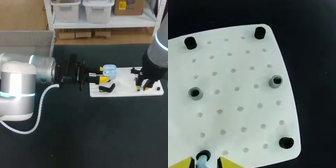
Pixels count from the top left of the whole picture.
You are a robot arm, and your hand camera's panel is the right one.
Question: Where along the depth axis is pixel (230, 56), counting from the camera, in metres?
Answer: Its depth is about 0.147 metres.

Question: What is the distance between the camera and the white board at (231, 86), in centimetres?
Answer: It's about 13.7 centimetres away.

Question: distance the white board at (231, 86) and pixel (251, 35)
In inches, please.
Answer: Approximately 2.7 inches.

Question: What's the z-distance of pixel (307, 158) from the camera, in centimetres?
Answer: That's 13.4 centimetres.

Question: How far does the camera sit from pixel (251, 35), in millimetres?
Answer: 160 millimetres or so.

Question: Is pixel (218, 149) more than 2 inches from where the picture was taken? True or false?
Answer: True.

